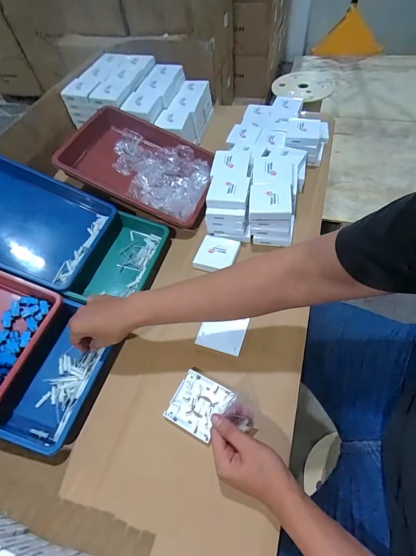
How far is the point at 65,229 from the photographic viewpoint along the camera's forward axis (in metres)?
0.682

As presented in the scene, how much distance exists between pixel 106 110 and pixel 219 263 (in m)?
0.504

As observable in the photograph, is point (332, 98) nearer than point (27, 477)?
No

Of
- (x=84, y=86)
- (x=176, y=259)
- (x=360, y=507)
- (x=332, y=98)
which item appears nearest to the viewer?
(x=360, y=507)

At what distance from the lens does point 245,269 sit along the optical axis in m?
0.409

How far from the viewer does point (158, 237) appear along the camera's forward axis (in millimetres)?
714

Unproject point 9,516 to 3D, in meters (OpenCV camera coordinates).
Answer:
(-0.292, 0.350, 0.443)

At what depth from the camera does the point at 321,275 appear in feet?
1.181

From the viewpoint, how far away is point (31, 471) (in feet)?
1.558

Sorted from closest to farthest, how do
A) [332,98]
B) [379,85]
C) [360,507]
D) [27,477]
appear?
[360,507] → [27,477] → [332,98] → [379,85]

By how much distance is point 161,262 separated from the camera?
2.266ft

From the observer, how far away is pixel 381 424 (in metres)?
0.409

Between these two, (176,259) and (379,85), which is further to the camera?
(379,85)

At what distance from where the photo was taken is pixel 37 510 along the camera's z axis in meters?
0.444

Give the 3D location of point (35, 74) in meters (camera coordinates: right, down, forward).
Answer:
(-1.237, -1.462, 2.177)

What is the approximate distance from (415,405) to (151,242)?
22.59 inches

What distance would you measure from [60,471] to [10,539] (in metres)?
0.095

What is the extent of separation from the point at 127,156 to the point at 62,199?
20.6cm

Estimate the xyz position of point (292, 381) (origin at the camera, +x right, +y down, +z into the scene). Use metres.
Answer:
(0.146, 0.177, 0.506)

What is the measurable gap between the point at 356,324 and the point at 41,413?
586 millimetres

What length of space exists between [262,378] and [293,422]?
8.2cm

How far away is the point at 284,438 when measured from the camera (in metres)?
0.459

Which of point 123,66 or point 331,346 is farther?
point 123,66
